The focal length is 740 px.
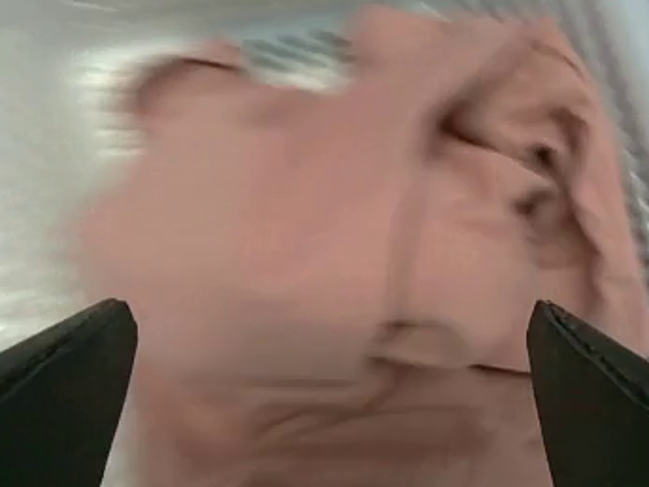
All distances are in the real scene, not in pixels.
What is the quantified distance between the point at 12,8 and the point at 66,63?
5.6cm

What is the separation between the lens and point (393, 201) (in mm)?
236

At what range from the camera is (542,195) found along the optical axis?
265mm

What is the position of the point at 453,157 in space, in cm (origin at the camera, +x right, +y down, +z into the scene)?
(4.5, -3.0, 25.3)

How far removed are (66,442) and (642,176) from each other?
0.239 meters

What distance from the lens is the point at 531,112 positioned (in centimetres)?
25.5

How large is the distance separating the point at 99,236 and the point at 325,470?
0.367 feet

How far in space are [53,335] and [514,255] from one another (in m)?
0.167

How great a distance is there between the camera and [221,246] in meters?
0.243

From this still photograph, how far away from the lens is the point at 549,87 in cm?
25.5

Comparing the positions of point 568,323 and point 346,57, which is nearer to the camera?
point 568,323

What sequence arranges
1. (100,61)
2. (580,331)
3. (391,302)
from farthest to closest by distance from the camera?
(100,61) → (391,302) → (580,331)

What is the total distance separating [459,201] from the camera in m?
0.244

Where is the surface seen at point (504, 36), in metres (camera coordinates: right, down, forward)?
(0.063, -0.072, 0.255)

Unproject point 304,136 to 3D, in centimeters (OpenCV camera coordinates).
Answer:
(-0.7, -3.7, 25.5)

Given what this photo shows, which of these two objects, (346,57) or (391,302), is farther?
(346,57)

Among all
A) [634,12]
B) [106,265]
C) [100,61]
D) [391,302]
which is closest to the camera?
[391,302]

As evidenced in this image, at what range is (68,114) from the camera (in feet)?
1.104

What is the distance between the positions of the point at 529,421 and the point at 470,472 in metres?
0.027

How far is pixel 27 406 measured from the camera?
0.346 ft

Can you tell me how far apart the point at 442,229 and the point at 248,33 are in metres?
0.178

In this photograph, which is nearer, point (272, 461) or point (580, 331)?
point (580, 331)

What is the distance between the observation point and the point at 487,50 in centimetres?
25.2
